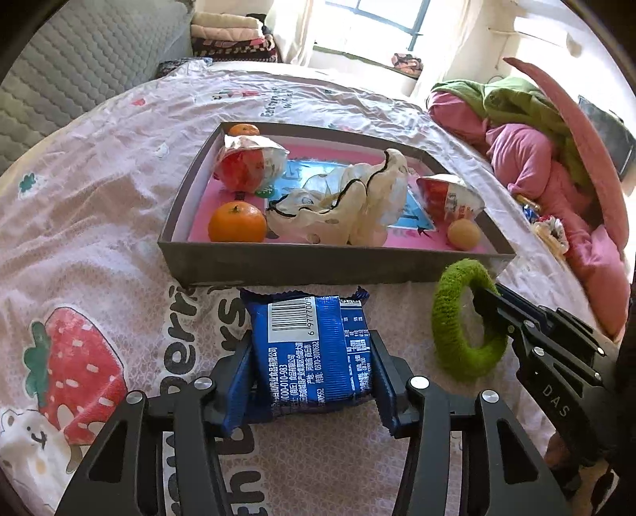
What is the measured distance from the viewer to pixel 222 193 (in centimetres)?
20.1

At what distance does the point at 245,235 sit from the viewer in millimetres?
143

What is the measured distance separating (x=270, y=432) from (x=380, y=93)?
1.20 meters

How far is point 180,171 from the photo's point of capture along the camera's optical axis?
0.21 metres

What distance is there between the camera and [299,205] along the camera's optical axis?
0.17 meters

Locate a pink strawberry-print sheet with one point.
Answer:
(99, 191)

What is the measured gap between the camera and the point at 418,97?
2.14 m

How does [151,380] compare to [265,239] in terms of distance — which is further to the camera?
[265,239]

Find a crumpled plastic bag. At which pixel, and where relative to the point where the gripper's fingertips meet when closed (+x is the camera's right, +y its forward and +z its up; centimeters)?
(350, 206), offset (2.3, 1.8, 7.6)

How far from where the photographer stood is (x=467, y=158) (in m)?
0.46

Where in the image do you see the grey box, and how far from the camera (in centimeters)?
(278,262), 13.9 centimeters

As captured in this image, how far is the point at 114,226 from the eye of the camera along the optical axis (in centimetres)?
15.7

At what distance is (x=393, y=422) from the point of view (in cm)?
6.5

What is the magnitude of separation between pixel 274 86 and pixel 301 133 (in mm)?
397

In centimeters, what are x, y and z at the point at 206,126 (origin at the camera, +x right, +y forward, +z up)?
(-16.0, 29.1, 21.7)

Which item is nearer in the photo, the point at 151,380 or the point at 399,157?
the point at 151,380

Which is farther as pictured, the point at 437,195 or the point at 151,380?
the point at 437,195

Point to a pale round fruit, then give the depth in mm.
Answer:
(463,234), 200 mm

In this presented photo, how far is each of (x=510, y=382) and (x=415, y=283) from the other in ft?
0.38

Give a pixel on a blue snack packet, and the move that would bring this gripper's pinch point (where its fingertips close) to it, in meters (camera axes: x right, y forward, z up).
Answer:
[310, 349], offset (-0.001, -0.032, 0.003)

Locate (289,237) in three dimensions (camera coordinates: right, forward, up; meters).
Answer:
(-0.015, 0.151, 0.022)

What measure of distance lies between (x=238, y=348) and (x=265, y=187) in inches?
5.85
